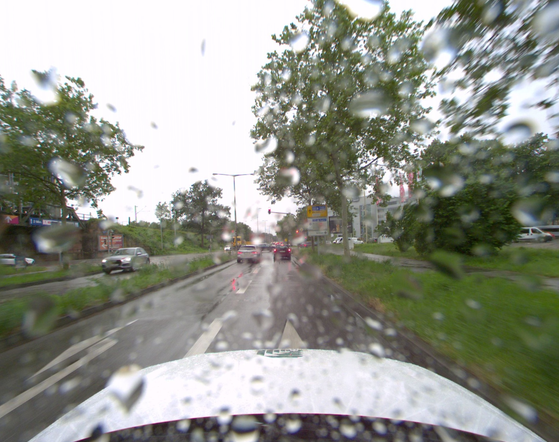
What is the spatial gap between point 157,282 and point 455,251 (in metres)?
16.8

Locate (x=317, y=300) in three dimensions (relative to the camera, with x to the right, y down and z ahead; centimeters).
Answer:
(361, 747, 2629)

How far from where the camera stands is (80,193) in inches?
900

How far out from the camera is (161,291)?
893cm

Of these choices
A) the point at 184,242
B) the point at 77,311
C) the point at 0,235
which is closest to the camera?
the point at 77,311

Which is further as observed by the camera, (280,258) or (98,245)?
(98,245)

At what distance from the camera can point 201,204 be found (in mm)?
80226

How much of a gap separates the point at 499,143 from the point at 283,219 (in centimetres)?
2325

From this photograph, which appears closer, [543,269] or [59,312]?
[59,312]

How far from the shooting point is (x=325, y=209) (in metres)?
27.0

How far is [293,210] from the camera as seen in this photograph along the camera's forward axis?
1071 inches

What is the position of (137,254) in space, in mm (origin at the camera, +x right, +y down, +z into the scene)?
(-9966, 2323, 19321)

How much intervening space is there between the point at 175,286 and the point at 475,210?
17.3 meters

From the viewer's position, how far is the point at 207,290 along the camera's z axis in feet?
29.4

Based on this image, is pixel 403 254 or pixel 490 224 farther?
pixel 403 254

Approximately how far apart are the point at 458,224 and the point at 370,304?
13.6 metres

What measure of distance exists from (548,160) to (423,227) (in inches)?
2347

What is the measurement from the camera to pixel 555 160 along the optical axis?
2276 inches

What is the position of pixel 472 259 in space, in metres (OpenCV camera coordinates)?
(10.61, 2.13, 15.46)

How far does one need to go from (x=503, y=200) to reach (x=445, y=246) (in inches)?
149

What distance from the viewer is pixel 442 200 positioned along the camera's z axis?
16581 millimetres

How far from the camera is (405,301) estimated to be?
500 cm

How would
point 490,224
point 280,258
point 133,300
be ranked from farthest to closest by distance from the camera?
point 280,258
point 490,224
point 133,300
